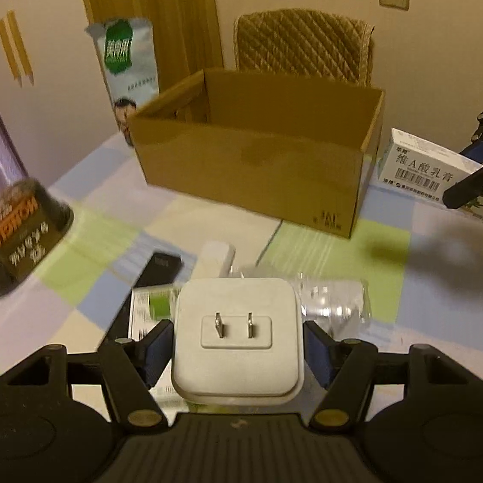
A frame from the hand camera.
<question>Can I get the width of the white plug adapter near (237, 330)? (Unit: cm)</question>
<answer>Just about 5.5 cm.</answer>
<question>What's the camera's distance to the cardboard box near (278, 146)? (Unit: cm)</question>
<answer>Around 33.5 cm.</answer>
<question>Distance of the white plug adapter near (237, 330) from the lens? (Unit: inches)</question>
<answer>I'd estimate 5.2 in.</answer>
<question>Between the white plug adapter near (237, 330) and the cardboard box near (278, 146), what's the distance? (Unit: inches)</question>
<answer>About 10.0 in.</answer>
